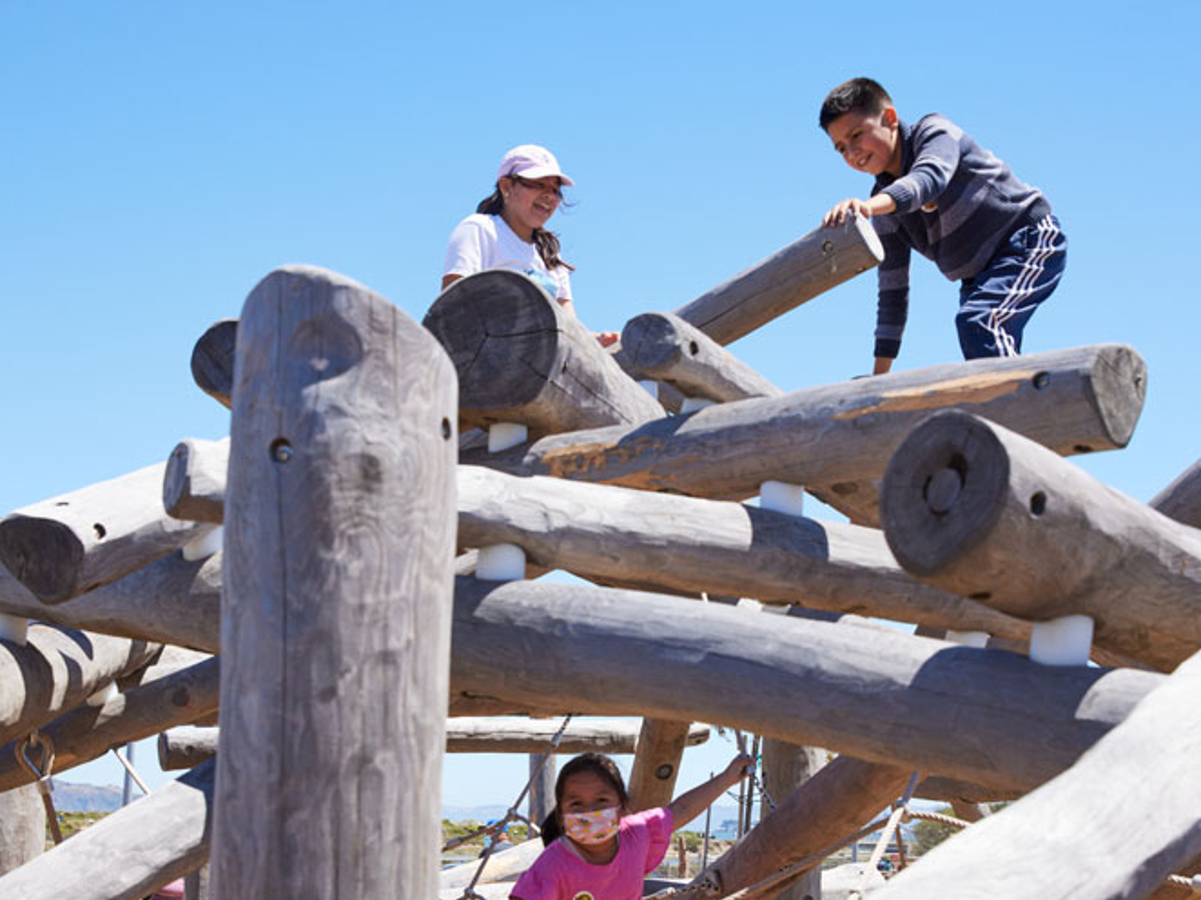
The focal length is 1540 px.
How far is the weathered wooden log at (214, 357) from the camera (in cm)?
387.9
